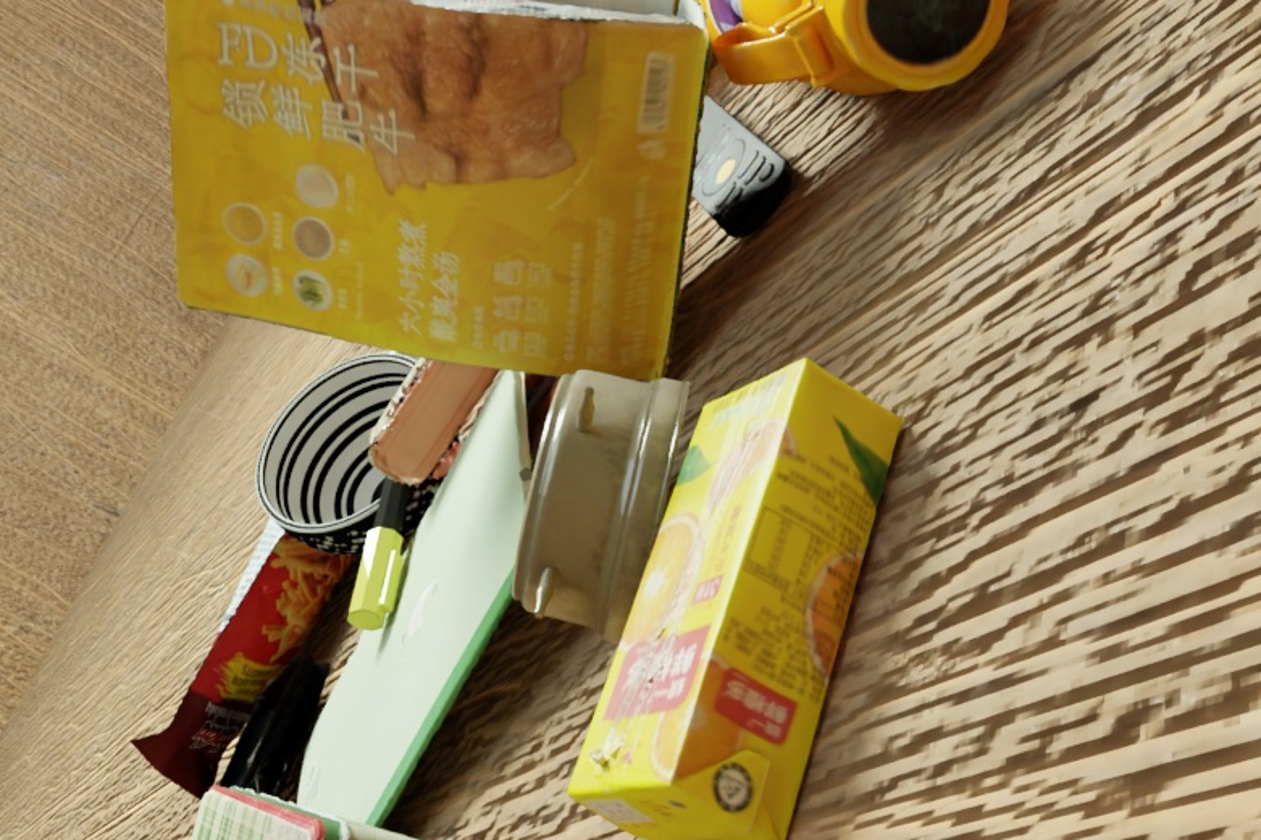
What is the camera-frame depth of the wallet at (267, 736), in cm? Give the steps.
Edges: (306, 655), (254, 792)
Physical size across the view ≈ 8.1 cm
Size in pixels = √((306 - 254)² + (792 - 655)²) = 147 px
Focal length ≈ 1480 px
Distance = focal length · physical size / size in pixels = 1480 · 8.1 / 147 = 81.6 cm
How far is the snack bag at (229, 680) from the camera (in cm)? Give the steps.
Edges: (309, 548), (164, 777)
Physical size across the view ≈ 16.7 cm
Size in pixels = √((309 - 164)² + (777 - 548)²) = 271 px
Distance = focal length · physical size / size in pixels = 1480 · 16.7 / 271 = 91.2 cm
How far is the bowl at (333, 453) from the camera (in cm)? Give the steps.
Edges: (352, 358), (352, 554)
Physical size across the view ≈ 11.3 cm
Size in pixels = 554 - 358 = 196 px
Distance = focal length · physical size / size in pixels = 1480 · 11.3 / 196 = 85.3 cm
